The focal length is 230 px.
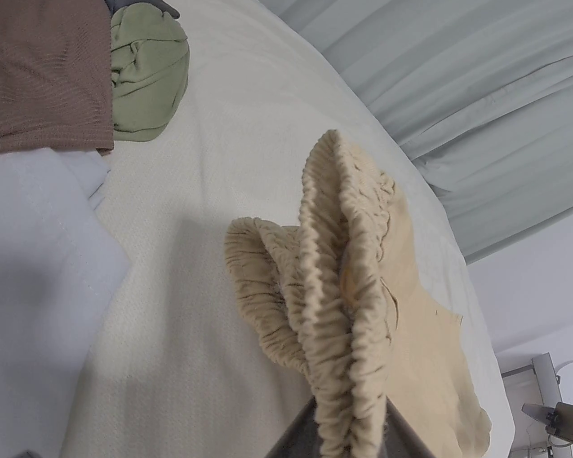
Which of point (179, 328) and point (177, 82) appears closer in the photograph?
point (179, 328)

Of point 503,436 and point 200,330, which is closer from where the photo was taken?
point 200,330

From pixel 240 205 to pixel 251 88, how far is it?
19.7 centimetres

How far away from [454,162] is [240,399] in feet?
4.95

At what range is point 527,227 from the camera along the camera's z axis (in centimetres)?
128.5

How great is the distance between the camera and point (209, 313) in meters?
0.13

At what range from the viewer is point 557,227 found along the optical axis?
1.12 meters

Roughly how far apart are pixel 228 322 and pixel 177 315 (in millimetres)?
30

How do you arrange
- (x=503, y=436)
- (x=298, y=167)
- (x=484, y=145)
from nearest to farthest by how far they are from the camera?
1. (x=298, y=167)
2. (x=503, y=436)
3. (x=484, y=145)

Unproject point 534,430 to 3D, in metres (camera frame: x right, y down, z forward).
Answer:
(2.176, 1.800, 0.809)

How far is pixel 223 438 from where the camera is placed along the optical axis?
90mm

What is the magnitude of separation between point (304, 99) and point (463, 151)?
46.72 inches

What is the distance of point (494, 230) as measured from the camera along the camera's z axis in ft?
4.61

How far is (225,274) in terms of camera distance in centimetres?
14.8

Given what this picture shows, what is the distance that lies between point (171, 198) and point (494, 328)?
88.49 inches

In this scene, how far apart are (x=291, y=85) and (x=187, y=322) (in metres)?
0.42

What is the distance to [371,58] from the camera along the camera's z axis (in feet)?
2.90

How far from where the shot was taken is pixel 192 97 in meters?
0.21

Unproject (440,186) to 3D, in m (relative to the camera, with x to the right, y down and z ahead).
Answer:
(0.943, -0.304, 1.270)

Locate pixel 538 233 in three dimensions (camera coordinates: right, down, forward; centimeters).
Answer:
(208.1, -6.8, 125.5)

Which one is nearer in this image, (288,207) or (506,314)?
(288,207)

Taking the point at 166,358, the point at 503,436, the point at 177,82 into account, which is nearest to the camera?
the point at 166,358

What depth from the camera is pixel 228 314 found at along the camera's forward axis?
0.440ft
